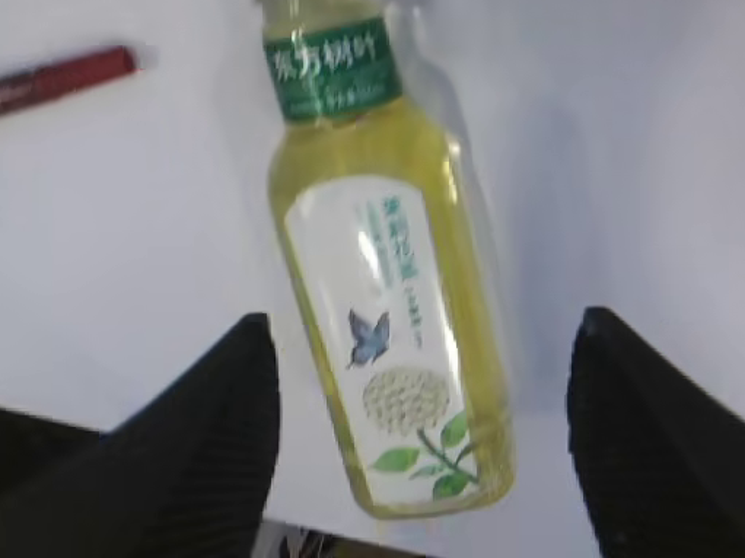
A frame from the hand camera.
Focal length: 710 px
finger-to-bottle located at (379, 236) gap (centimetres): 9.7
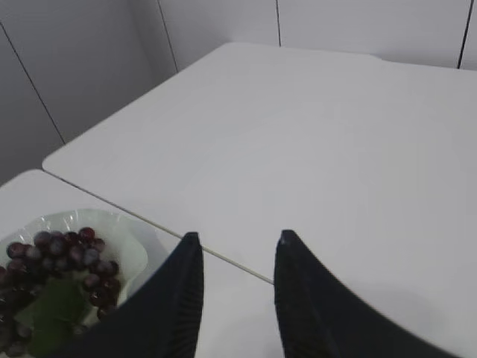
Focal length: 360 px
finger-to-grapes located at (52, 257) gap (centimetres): 38.1
